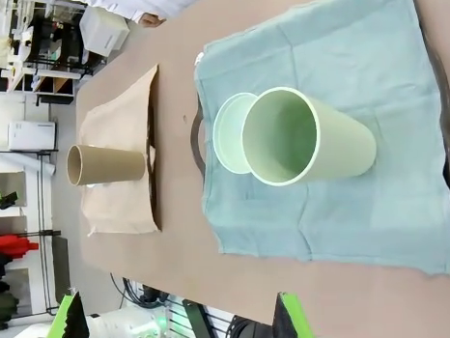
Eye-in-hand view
Prompt: How wide should I open the fingers to get around the tan cup @ column 91, row 165 (cm)? A rough figure will do. Digits only.
Response: 7

Prompt: Tell me how long the tan cup @ column 91, row 165 is, end to end. (in cm) A rough figure will do. Digits only.
Response: 17

Prompt: Where along the depth axis is the tan cup @ column 91, row 165, counting from the camera (cm)? A rough figure will do. Digits only.
Response: 69

